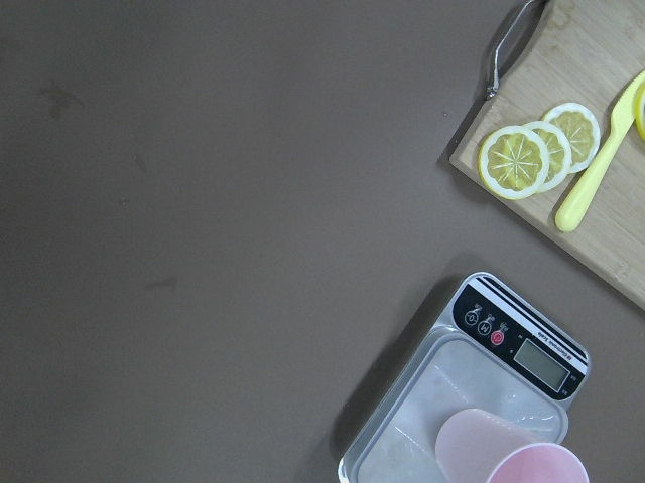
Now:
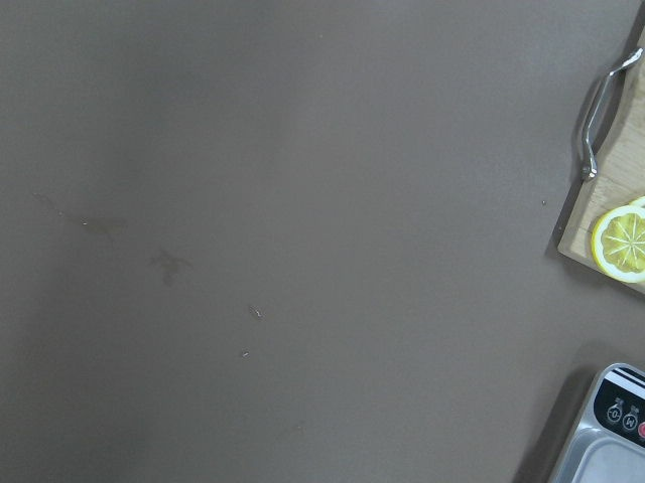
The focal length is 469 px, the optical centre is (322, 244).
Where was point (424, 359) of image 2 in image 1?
[304, 240]
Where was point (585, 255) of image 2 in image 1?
[471, 166]
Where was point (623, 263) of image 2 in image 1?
[504, 179]
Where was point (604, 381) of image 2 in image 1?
[467, 287]
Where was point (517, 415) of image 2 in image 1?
[384, 308]
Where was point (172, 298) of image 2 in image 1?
[59, 133]
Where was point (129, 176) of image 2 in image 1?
[31, 1]
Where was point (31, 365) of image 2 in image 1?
out of view
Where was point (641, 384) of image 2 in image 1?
[502, 296]
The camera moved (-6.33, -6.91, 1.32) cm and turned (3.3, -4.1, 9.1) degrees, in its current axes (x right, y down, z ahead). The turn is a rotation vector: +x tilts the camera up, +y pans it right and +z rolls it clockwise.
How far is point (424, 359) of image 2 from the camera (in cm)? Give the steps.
Same point in image 1: (304, 240)
Lens distortion: small
Without the rotation = (304, 240) rotated by (-3.3, 4.1, -9.1) degrees = (339, 267)
Shift in y = 267 - 359 = -92 px
Pixels from centre = 267 - 244 = 23 px
Depth = (focal length × move down - pixels from centre × move ahead) / shift = (469 × (-6.91) - 23 × 1.32) / (-92) = (-3240.79 - 30.36) / (-92) = -3271.15 / (-92) = 35.6 cm
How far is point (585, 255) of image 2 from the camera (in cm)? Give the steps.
Same point in image 1: (471, 166)
Lens distortion: small
Without the rotation = (471, 166) rotated by (-3.3, 4.1, -9.1) degrees = (495, 166)
Shift in x = 495 - 585 = -90 px
Pixels from centre = 495 - 322 = 173 px
Depth = (focal length × move right - pixels from centre × move ahead) / shift = (469 × (-6.33) - 173 × 1.32) / (-90) = (-2968.77 - 228.36) / (-90) = -3197.13 / (-90) = 35.5 cm
